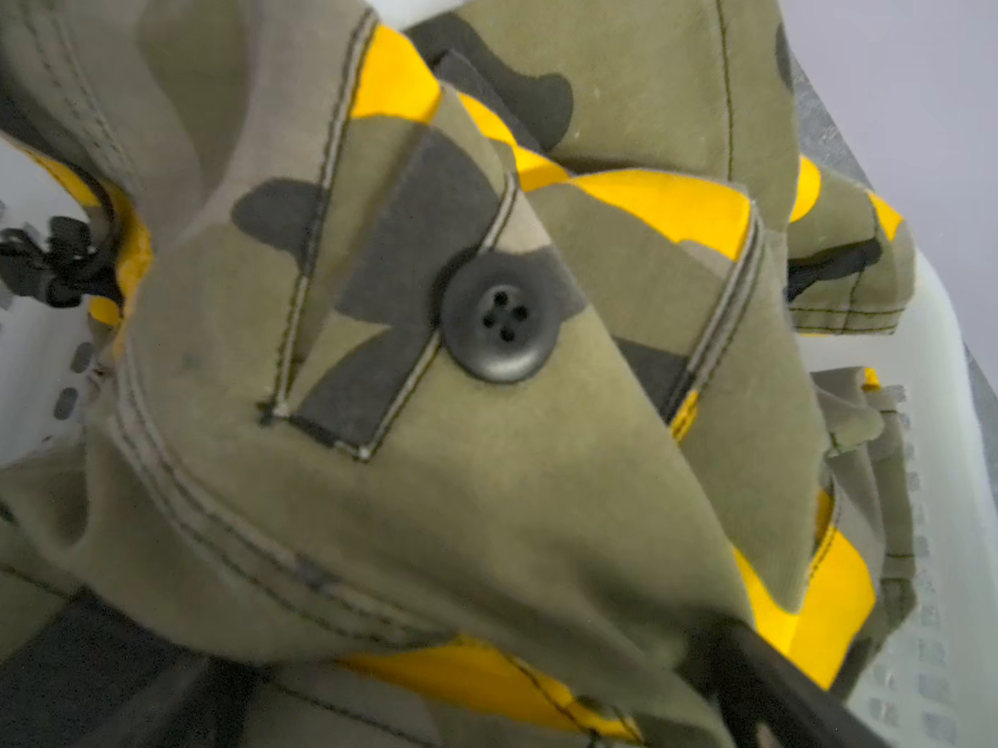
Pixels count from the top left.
claw tip to the black four-hole button at x=495, y=317 distance:
7cm
